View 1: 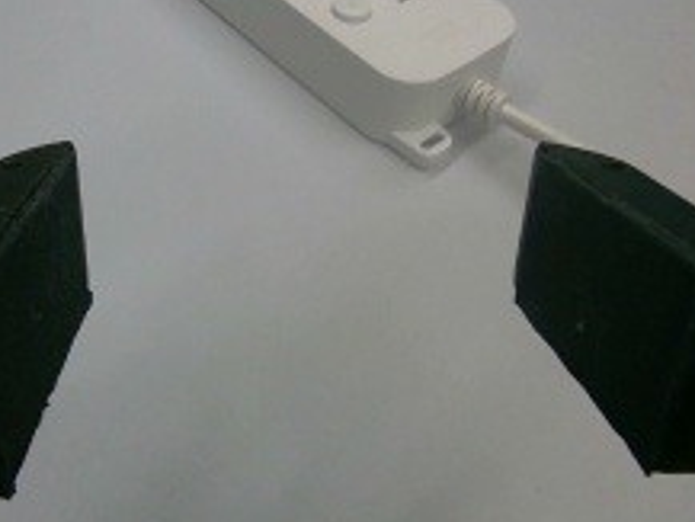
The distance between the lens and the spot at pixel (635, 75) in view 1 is 31 cm.
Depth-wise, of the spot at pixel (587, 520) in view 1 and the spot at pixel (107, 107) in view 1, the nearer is the spot at pixel (587, 520) in view 1.
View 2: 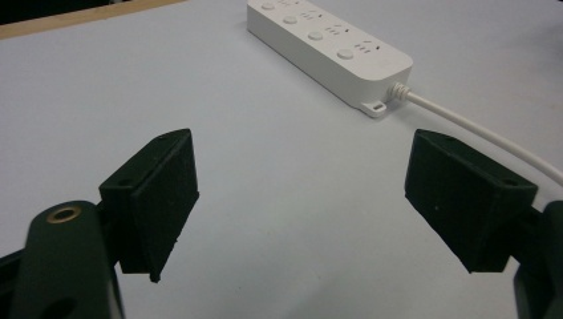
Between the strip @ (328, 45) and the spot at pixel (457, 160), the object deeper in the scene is the strip @ (328, 45).
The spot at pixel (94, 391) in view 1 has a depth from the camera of 19 cm.
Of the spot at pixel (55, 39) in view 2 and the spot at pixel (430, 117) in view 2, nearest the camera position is the spot at pixel (430, 117) in view 2.
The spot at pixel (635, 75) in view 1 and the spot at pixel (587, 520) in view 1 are 19 cm apart.
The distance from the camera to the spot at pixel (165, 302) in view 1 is 21 cm.
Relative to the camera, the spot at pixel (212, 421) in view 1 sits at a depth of 19 cm.
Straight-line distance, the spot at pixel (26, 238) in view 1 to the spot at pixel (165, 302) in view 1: 13 cm.
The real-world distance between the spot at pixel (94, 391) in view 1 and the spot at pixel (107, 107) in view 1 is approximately 12 cm.
